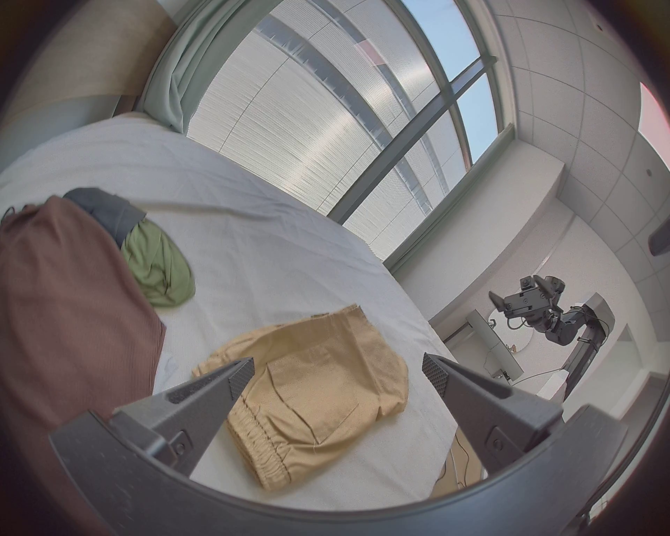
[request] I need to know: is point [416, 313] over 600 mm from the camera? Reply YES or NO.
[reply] YES
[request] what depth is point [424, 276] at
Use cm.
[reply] 202.3
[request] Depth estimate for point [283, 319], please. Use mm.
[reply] 326
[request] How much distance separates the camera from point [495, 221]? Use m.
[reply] 1.592
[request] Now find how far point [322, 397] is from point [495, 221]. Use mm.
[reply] 2397
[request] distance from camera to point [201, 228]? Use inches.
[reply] 13.0
